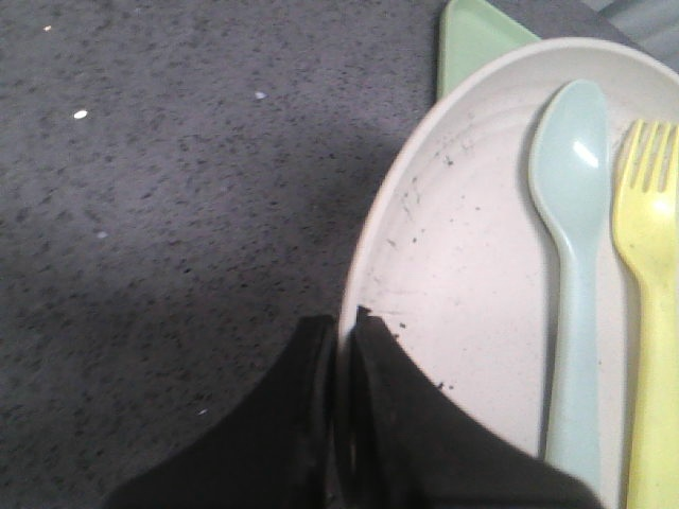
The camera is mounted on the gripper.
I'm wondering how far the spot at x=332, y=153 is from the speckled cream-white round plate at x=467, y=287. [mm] About 138 millimeters.
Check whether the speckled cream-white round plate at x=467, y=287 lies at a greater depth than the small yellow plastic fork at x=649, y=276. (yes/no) No.
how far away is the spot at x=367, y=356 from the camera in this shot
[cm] About 10 centimeters.
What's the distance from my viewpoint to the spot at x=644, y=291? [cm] About 19 centimeters.
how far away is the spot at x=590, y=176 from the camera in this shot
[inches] About 7 inches.
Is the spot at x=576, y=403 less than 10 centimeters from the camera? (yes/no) No.
